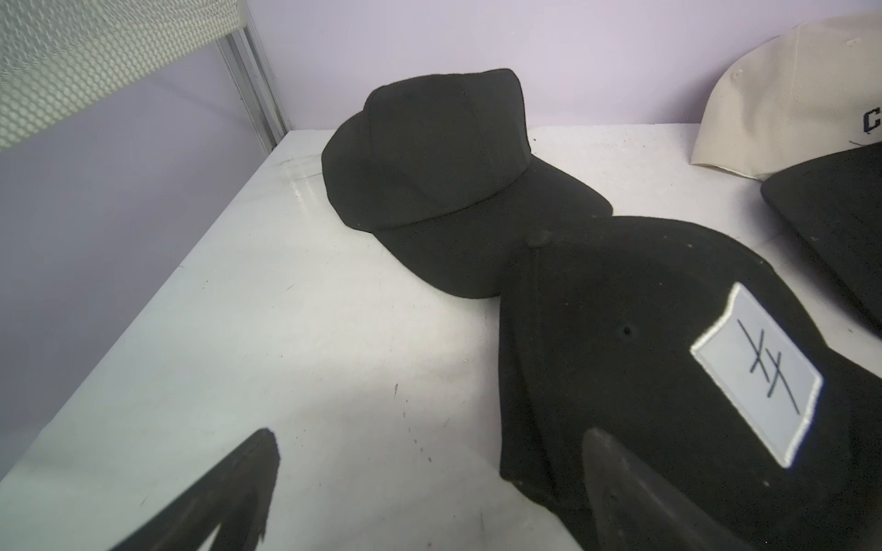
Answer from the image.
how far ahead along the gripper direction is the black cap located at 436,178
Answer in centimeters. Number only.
18.0

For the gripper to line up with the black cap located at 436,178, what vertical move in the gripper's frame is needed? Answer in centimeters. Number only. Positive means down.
-4.0

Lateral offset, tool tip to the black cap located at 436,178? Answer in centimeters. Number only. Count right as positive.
+0.2

